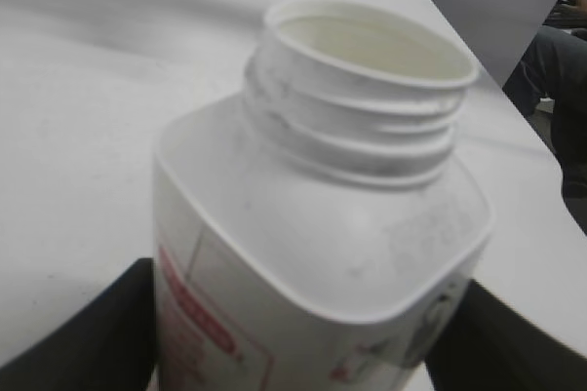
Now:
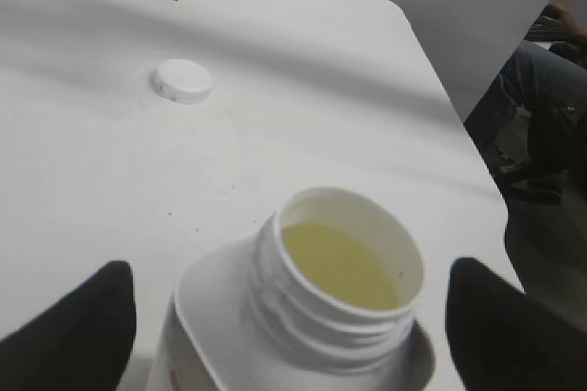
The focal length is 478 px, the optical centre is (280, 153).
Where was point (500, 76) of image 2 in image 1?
[522, 63]
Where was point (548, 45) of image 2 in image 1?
[569, 31]
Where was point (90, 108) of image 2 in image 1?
[104, 69]
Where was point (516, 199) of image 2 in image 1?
hidden
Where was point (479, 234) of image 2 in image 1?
[535, 193]
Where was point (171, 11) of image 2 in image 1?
out of view
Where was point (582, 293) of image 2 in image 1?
out of view
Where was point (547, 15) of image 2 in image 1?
[564, 3]
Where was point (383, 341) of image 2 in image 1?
moved
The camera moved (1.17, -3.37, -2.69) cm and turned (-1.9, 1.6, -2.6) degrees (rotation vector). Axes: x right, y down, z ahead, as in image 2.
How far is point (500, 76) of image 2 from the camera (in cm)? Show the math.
Same point in image 1: (522, 63)
Lens distortion: small
Corrected for the turn = (522, 63) rotated by (1.9, -1.6, 2.6) degrees = (511, 59)
Shift in y = 59 - 76 = -17 px
Pixels from centre = 59 - 153 = -94 px
Depth = (focal length * move down - pixels from centre * move ahead) / shift = (478 * (-3.37) - (-94) * (-2.69)) / (-17) = (-1610.86 - 252.86) / (-17) = -1863.72 / (-17) = 109.6 cm
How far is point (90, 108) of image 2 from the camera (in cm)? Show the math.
Same point in image 1: (104, 69)
Lens distortion: small
Corrected for the turn = (104, 69) rotated by (1.9, -1.6, 2.6) degrees = (92, 43)
Shift in y = 43 - 108 = -65 px
Pixels from centre = 43 - 153 = -110 px
Depth = (focal length * move down - pixels from centre * move ahead) / shift = (478 * (-3.37) - (-110) * (-2.69)) / (-65) = (-1610.86 - 295.9) / (-65) = -1906.76 / (-65) = 29.3 cm
